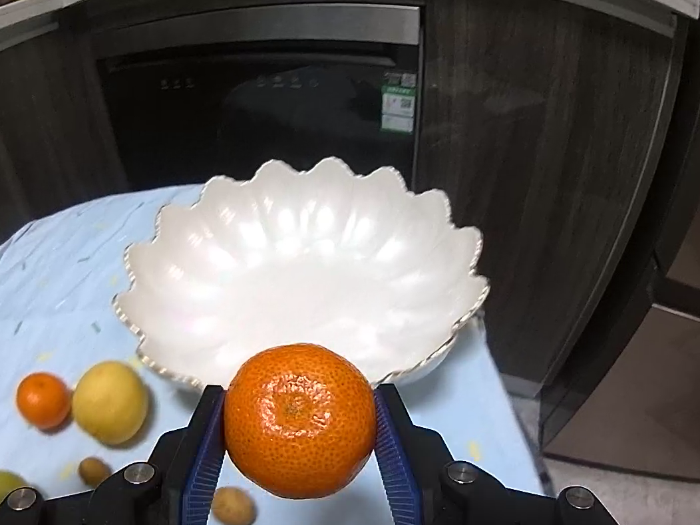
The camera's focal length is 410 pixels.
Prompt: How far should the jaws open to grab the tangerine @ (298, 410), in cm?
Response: Close to 3.9 cm.

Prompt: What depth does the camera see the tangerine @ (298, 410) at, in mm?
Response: 98 mm or so.

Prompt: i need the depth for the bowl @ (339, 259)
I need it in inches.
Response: 15.3 in.

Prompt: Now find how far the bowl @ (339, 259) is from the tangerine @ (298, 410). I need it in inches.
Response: That's roughly 11.8 in.

